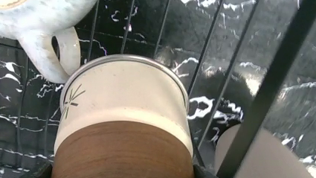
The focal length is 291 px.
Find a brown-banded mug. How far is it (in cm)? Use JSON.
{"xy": [120, 168], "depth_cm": 10.8}
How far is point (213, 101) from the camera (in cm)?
28.0
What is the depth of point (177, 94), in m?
0.153
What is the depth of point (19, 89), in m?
0.286
